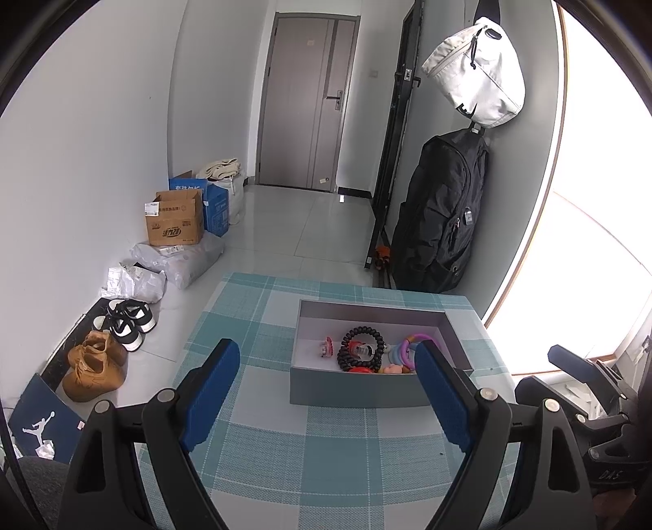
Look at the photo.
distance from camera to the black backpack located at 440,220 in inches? 20.5in
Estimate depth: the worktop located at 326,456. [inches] 7.3in
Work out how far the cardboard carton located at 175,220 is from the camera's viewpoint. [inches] 37.6in
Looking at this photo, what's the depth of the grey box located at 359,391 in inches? 8.4in
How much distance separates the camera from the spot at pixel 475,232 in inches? 21.4in
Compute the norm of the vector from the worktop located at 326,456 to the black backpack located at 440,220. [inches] 20.3in
